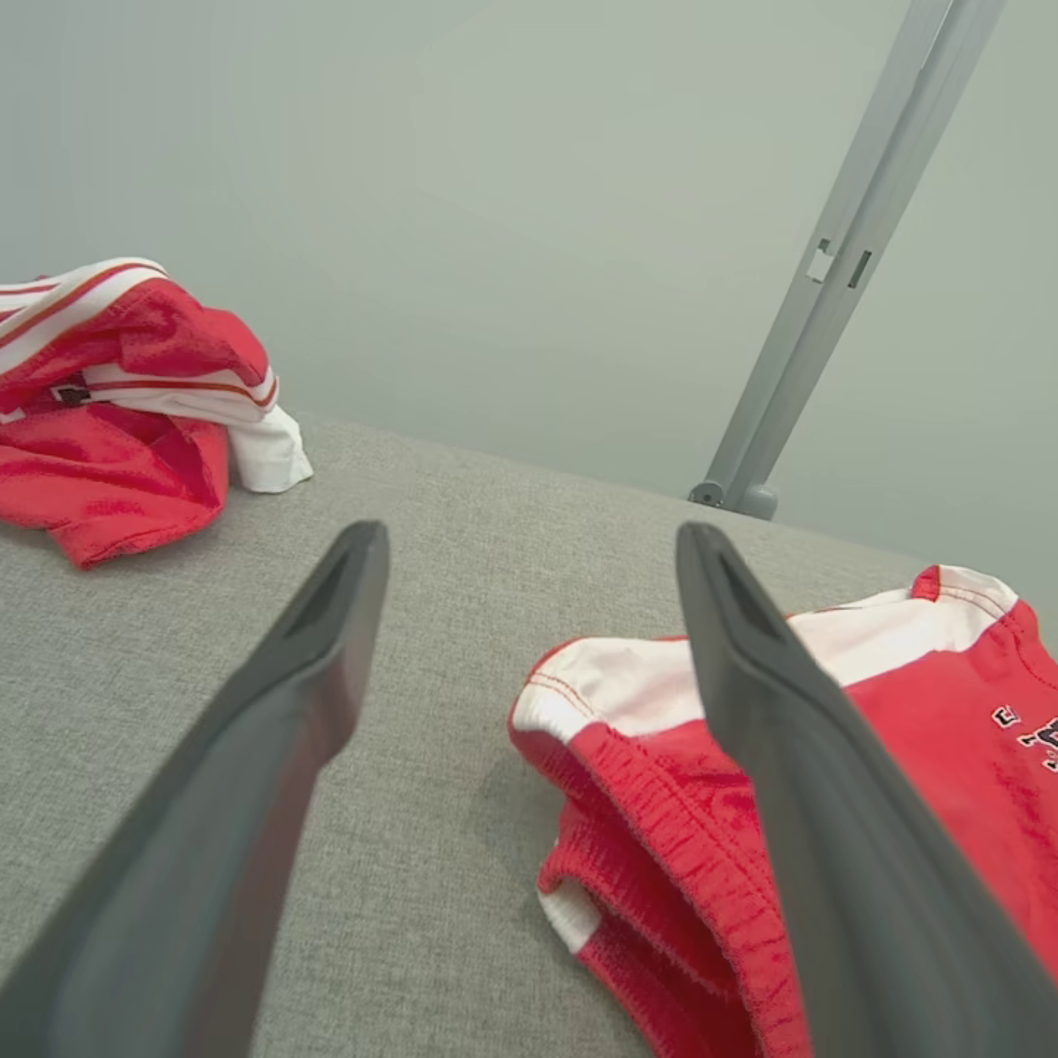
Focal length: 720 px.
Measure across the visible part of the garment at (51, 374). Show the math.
True size: about 9.2 cm
Opposite edges: (42, 527), (57, 276)
Size in the image = sqrt((57 - 42)^2 + (527 - 276)^2) = 251 px
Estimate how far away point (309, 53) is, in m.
0.530
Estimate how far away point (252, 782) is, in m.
0.069
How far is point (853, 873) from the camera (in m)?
0.062
